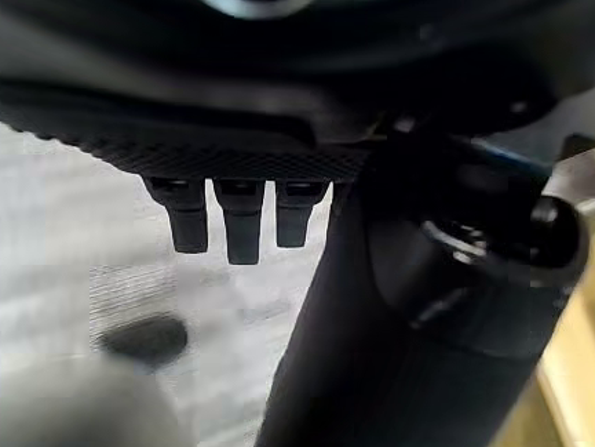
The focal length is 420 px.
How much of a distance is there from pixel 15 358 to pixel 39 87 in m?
0.557

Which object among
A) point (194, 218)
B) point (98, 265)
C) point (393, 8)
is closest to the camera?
point (393, 8)

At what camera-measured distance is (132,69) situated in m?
0.051

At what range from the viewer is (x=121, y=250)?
533mm

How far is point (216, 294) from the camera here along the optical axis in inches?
21.95

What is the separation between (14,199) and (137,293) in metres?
0.189

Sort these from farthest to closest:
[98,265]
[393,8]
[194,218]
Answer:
[98,265], [194,218], [393,8]

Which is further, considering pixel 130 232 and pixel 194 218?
pixel 130 232

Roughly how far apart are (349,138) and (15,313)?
0.567m

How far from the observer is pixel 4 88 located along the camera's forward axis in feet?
0.178

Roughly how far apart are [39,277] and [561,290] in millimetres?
578

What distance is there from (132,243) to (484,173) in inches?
21.16

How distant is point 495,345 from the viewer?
4.9 centimetres

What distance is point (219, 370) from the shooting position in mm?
543

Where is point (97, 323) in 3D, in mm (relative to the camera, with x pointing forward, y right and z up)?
(511, -255, -127)

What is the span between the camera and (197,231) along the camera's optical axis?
0.564ft

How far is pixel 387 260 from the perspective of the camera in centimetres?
5.1

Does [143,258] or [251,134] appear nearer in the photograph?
[251,134]

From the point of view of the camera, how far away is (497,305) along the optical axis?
48 millimetres

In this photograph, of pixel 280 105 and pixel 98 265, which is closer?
pixel 280 105

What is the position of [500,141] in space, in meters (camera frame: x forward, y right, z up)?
(0.057, 0.027, 0.011)

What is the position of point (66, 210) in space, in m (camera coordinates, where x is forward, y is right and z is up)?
(0.526, -0.296, 0.016)

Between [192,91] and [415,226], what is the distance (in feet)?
0.106
